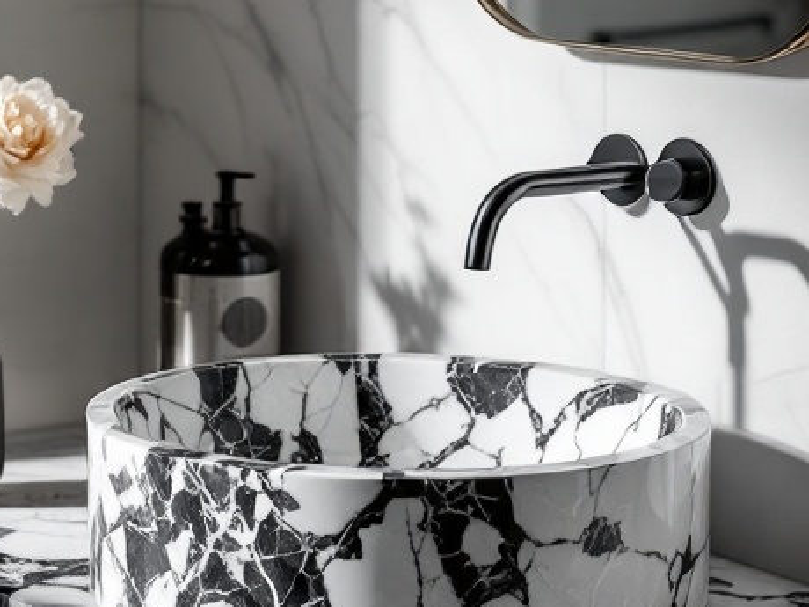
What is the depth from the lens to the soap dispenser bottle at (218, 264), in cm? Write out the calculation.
Opposite edges: (223, 170), (222, 361)
True size parallel to the image plane ≈ 17.2 cm
Apparent size = √((223 - 222)² + (361 - 170)²) = 191 px
Focal length ≈ 1830 px
Depth = focal length · true size / apparent size = 1830 · 17.2 / 191 = 164.8 cm
